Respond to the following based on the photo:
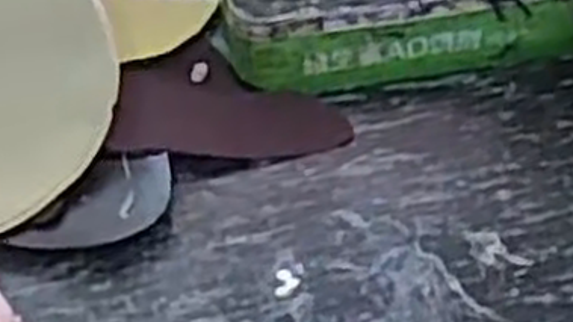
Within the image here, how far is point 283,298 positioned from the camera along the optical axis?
0.38m

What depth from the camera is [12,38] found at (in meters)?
0.41

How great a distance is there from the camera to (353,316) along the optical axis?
1.246 feet

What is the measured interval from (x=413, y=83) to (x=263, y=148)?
6.6 centimetres

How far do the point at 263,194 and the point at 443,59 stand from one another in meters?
0.10

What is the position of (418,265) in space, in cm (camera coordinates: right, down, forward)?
(4.4, 3.5, 39.3)

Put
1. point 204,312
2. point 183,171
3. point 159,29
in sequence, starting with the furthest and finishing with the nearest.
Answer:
point 159,29 → point 183,171 → point 204,312

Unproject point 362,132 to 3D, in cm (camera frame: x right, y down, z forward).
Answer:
(2.8, -1.1, 43.6)

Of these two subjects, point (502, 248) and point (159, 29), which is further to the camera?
point (159, 29)

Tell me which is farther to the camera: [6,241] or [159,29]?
[159,29]

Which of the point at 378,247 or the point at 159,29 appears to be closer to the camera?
the point at 378,247

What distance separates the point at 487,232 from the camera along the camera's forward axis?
0.40 metres

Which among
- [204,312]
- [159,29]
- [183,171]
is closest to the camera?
[204,312]

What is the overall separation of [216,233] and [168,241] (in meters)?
0.02

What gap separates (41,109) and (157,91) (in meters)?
0.06

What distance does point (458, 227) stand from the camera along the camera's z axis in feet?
1.33

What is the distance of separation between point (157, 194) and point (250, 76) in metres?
0.07

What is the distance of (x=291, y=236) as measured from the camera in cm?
40.1

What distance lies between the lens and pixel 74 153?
1.327 ft

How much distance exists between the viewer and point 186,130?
0.43 meters

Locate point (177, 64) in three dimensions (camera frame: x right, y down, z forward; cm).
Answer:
(-4.3, -3.8, 47.0)

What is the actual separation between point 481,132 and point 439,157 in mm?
21

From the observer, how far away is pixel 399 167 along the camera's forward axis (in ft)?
1.39
